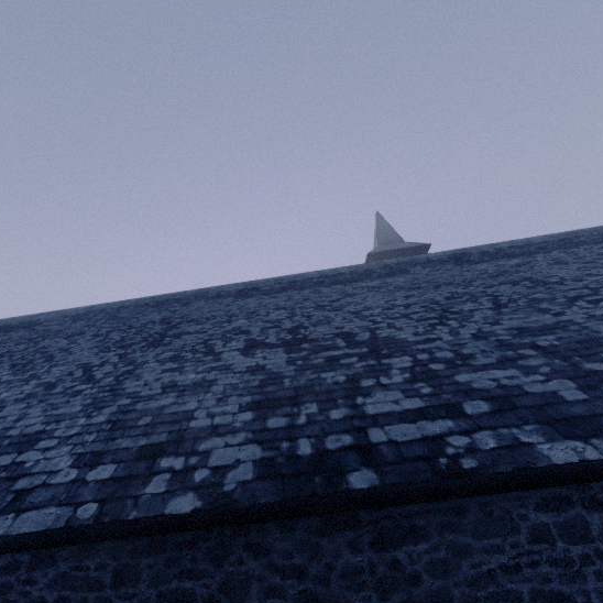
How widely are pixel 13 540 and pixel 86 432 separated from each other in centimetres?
174

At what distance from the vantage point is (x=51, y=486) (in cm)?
434

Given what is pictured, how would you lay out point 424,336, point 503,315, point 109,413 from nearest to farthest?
point 109,413 → point 424,336 → point 503,315

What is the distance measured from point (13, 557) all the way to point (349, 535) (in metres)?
3.82

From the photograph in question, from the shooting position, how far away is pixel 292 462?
4251mm

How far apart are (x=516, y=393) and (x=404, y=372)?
1.52 metres

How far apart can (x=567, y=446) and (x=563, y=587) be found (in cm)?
133

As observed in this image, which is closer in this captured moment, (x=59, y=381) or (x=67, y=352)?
(x=59, y=381)

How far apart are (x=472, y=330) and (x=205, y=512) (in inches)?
224

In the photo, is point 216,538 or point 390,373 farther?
point 390,373

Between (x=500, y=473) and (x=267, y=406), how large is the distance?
3.05 meters

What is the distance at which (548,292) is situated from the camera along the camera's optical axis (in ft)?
27.3

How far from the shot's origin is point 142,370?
701cm

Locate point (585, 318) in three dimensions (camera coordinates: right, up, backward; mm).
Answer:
(5257, -340, -6830)

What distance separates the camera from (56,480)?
175 inches

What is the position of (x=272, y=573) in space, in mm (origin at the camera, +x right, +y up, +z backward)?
(-312, -2872, -3626)

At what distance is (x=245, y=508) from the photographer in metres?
3.70

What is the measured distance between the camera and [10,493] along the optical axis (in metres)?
4.31

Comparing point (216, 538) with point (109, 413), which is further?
point (109, 413)

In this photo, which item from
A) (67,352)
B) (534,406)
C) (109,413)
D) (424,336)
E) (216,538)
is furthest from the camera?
(67,352)

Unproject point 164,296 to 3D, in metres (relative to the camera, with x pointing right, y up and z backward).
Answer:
(-4.83, 0.14, -12.13)

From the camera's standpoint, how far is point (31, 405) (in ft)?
20.6

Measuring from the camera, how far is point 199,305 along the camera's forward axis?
11.1m
